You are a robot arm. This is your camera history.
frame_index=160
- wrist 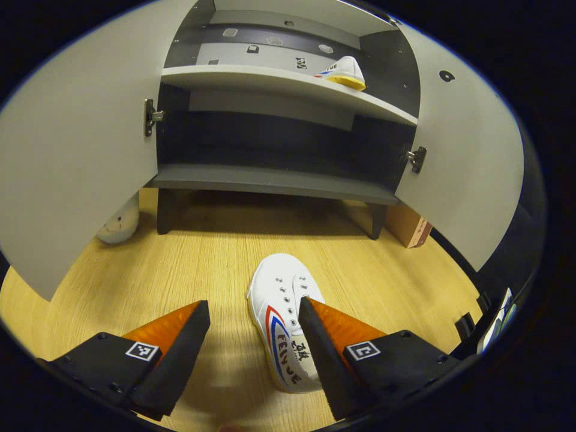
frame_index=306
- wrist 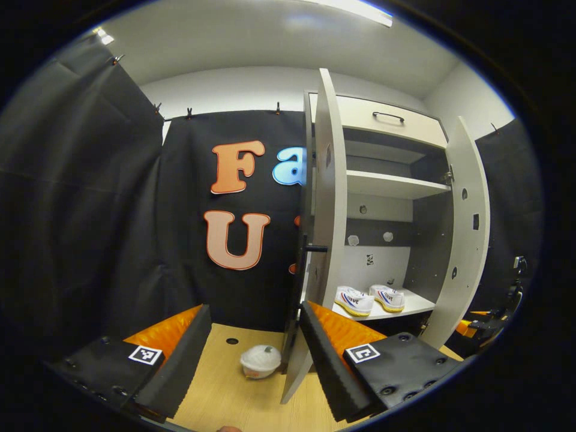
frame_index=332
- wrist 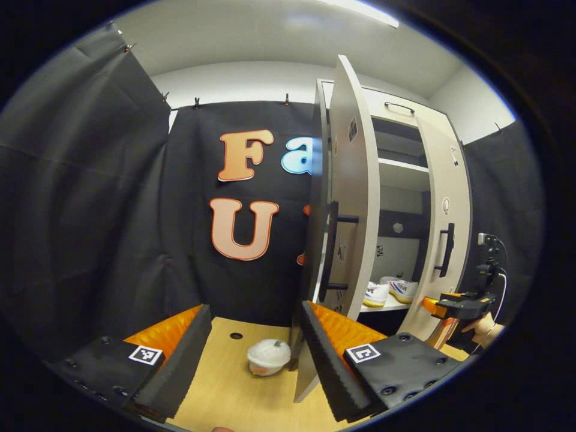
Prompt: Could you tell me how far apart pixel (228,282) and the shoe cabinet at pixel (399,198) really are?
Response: Approximately 35.0 inches

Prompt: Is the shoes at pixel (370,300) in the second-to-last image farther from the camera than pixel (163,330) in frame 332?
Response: Yes

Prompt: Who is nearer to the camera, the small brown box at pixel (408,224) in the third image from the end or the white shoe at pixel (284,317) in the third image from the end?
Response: The white shoe

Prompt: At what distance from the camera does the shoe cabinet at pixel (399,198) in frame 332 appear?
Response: Approximately 28.9 inches

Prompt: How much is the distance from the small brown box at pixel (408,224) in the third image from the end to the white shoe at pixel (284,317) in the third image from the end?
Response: Approximately 15.4 inches

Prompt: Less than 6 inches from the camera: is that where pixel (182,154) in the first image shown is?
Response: No

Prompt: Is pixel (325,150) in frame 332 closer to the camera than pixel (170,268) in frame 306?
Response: Yes

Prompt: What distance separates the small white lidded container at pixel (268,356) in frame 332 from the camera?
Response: Approximately 17.2 inches

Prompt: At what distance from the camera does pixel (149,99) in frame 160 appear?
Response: Approximately 6.1 inches

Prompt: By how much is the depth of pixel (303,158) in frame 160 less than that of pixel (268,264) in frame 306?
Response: 16.6 inches

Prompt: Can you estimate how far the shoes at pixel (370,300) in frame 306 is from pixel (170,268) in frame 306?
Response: Approximately 34.7 inches

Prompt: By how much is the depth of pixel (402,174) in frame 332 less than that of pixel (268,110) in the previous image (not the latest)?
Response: 16.9 inches

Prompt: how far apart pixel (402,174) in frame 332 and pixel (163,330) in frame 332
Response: Approximately 27.5 inches

